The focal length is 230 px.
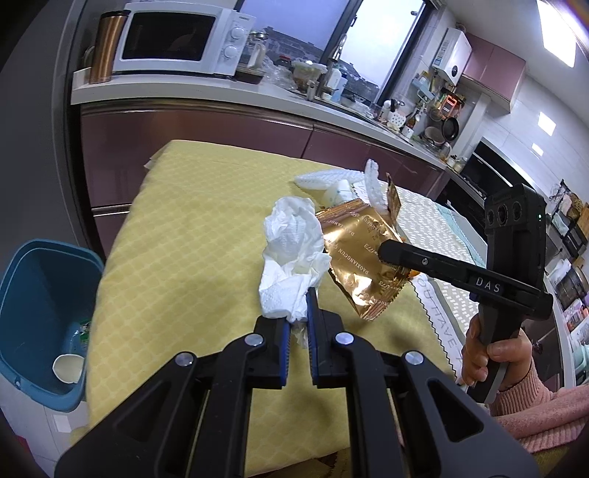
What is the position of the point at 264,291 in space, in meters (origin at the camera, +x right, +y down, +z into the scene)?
(-0.016, 0.025, 0.104)

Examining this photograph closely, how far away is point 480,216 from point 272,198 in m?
1.818

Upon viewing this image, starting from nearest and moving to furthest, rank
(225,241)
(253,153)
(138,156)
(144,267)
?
(144,267)
(225,241)
(253,153)
(138,156)

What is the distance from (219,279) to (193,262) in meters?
0.030

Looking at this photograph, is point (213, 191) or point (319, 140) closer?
point (213, 191)

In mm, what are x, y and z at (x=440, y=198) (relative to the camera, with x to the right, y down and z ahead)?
(1196, -332, 1586)

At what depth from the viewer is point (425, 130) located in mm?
1828

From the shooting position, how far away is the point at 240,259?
21.4cm

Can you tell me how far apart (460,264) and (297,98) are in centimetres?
78.1

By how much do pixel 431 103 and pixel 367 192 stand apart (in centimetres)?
217.3

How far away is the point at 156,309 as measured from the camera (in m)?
0.143

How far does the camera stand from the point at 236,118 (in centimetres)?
55.3

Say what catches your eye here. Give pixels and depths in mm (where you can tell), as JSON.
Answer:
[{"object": "crumpled white tissue", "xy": [290, 253], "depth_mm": 116}, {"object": "wrapper", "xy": [361, 253], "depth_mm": 179}, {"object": "blue trash bin", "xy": [40, 316]}, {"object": "yellow tablecloth", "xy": [191, 235], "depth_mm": 211}, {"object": "microwave", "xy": [180, 40]}]

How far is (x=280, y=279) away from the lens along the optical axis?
0.369ft

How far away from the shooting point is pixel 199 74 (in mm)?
551

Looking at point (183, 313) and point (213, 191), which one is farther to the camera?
point (213, 191)

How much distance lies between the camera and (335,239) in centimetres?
17.9

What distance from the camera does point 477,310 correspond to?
31.3cm
